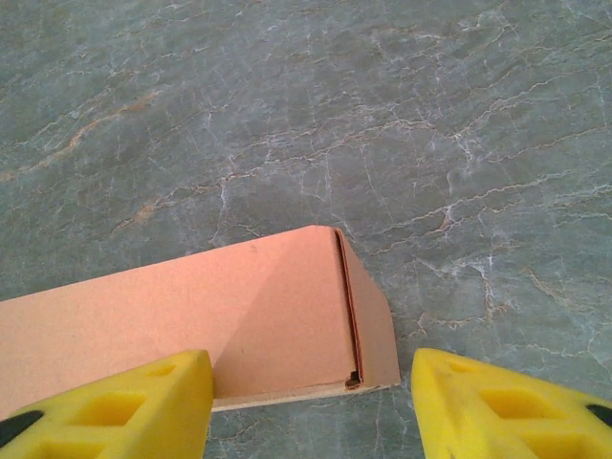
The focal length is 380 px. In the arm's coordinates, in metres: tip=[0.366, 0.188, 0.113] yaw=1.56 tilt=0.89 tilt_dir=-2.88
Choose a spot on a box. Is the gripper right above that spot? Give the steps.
Box: pixel (290, 317)
Where the gripper would land: (311, 367)
Offset right in the image: about -0.003 m
Offset up in the image: about 0.012 m
Image right, in the arm's axes = (cos(yaw), sin(yaw)) = (cos(1.56), sin(1.56)) = (0.011, 1.000)
Image up, in the arm's axes = (-sin(yaw), cos(yaw)) = (-1.000, 0.011)
Move = offset right * image right + offset up * image up = -0.003 * (0.011, 1.000) + 0.012 * (-1.000, 0.011) = (-0.012, -0.003) m
Target = tip + move = (0.366, 0.188) + (-0.012, -0.003) = (0.354, 0.185) m
Length of the move = sqrt((-0.012)^2 + (-0.003)^2) = 0.012 m
Lined up (within 0.02 m)? 0.012 < 0.02, so yes
